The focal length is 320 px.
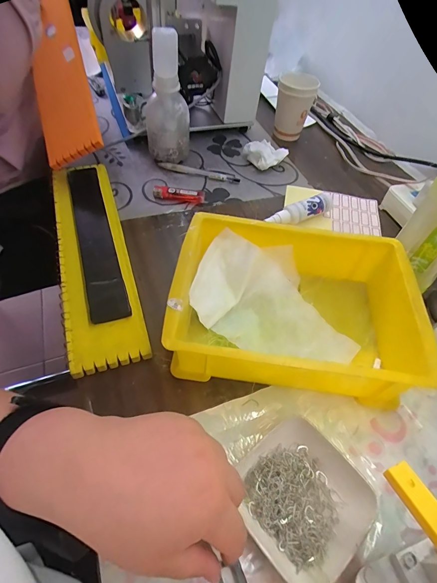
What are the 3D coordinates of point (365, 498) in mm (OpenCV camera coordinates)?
(120, 169, 261)

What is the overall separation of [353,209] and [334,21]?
524 millimetres

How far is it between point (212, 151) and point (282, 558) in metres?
0.58

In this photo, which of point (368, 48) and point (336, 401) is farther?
point (368, 48)

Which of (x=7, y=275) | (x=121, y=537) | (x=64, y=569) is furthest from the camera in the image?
(x=7, y=275)

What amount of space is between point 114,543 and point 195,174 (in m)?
0.49

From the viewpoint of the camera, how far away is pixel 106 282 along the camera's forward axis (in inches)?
14.55

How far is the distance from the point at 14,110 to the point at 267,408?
559 mm

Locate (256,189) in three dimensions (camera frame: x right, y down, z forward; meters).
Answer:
(0.063, -0.171, 0.541)

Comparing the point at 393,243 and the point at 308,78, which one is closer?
the point at 393,243

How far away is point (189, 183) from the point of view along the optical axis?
534 mm

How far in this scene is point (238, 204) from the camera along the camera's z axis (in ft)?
1.68

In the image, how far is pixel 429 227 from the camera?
1.076ft

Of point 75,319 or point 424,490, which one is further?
point 75,319

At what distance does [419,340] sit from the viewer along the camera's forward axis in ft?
0.98

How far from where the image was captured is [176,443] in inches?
7.98

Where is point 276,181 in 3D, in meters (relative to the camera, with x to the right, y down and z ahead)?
(0.100, -0.189, 0.554)

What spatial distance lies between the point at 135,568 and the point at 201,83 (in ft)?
2.13

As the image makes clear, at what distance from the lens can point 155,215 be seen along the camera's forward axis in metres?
0.48

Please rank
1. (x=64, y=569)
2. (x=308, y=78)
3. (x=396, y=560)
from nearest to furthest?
(x=396, y=560) → (x=64, y=569) → (x=308, y=78)

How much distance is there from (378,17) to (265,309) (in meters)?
0.70

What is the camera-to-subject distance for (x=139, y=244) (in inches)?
17.35

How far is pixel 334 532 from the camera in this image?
0.831 ft
